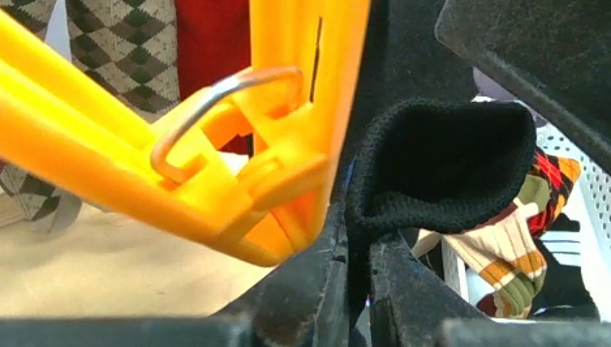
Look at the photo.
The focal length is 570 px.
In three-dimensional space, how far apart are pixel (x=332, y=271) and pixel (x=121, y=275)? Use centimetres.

47.6cm

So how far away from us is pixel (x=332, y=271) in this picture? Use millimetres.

100mm

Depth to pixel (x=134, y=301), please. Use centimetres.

52.6cm

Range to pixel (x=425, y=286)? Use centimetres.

9.1cm

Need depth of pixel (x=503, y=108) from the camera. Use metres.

0.143m

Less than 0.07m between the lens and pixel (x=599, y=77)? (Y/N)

N

